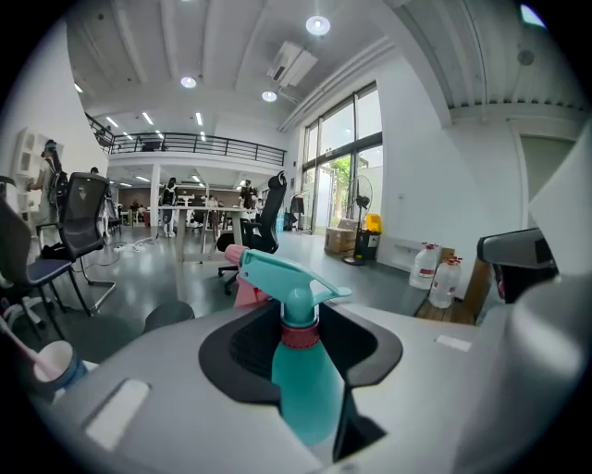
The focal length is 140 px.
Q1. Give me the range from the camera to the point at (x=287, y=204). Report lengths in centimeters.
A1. about 580.3 centimeters

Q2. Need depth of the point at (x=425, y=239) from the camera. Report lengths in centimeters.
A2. about 175.3 centimeters

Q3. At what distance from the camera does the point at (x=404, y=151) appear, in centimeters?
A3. about 191.4 centimeters

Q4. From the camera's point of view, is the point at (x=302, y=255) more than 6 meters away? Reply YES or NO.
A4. NO

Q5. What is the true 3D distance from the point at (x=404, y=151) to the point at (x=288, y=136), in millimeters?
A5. about 5462 millimeters

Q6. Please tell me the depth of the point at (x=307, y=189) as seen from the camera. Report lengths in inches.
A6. about 202.0 inches

